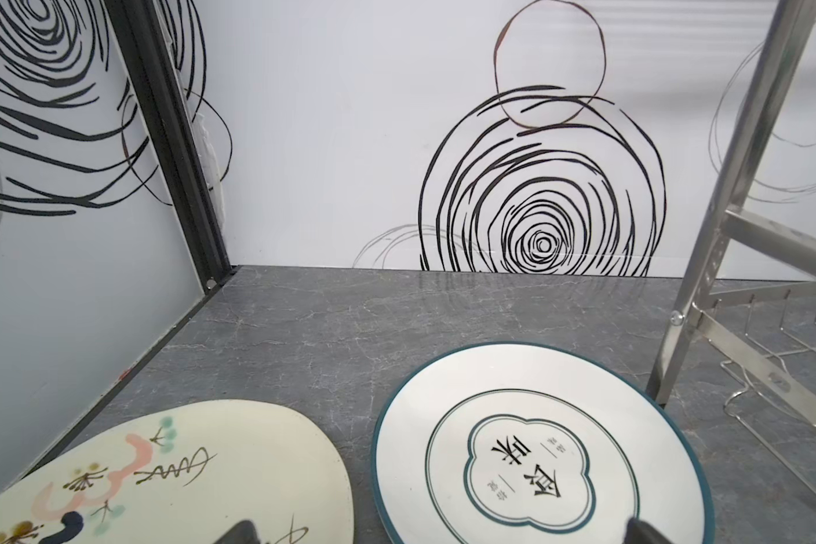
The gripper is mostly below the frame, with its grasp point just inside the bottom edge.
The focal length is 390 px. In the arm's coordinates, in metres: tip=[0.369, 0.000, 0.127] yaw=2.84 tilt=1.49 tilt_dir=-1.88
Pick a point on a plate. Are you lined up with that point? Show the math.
Plate: pixel (526, 451)
Spot straight below the gripper: below the picture
Error right in the picture: about 0.060 m
Error up in the picture: about 0.124 m
Picture right, in the arm's axes = (cos(yaw), sin(yaw)) = (cos(2.84), sin(2.84)) = (-0.955, 0.297)
Picture up, in the arm's axes = (-sin(yaw), cos(yaw)) = (-0.297, -0.955)
Move = error right * picture right + error up * picture up = 0.060 * (-0.955, 0.297) + 0.124 * (-0.297, -0.955) = (-0.094, -0.101) m
Target = tip + move = (0.369, 0.000) + (-0.094, -0.101) = (0.275, -0.101) m
Length of the move = sqrt((-0.094)^2 + (-0.101)^2) = 0.138 m
Lined up (within 0.02 m)? 0.138 >= 0.02, so no
